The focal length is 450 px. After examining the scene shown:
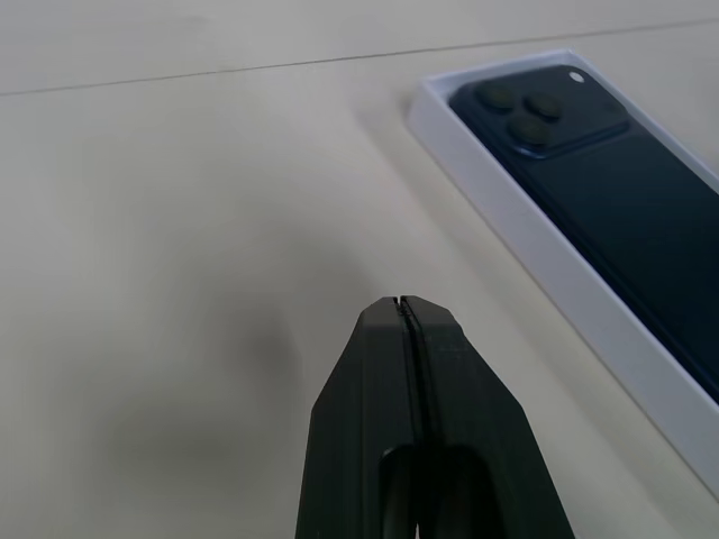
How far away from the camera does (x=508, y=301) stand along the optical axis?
0.138 meters

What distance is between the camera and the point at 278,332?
0.377ft

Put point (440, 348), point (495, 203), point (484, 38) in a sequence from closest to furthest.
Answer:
point (440, 348) < point (495, 203) < point (484, 38)

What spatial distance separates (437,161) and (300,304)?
78 mm

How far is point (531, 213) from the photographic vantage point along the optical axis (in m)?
0.141

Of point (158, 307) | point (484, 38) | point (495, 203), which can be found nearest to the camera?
point (158, 307)

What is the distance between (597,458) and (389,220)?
0.296 ft

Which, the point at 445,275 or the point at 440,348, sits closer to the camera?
the point at 440,348

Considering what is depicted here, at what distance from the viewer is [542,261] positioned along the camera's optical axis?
142 mm

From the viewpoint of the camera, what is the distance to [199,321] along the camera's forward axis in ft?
0.368

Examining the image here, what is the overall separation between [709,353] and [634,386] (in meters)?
0.021

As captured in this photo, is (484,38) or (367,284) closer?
(367,284)

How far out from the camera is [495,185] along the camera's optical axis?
0.148 meters

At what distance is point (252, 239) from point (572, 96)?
141mm

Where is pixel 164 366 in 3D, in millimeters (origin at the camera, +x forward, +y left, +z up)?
(105, 46, -23)

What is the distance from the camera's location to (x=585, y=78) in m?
0.188

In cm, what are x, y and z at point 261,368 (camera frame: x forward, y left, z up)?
(10.9, 2.4, -2.4)

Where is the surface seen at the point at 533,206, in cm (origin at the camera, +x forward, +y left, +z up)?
(14.1, -5.5, 2.1)

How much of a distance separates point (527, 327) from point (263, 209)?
8.8cm

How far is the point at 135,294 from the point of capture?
11.3cm

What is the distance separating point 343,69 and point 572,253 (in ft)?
0.372

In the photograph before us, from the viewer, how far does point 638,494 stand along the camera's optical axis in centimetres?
11.5

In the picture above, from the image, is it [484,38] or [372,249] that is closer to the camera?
[372,249]
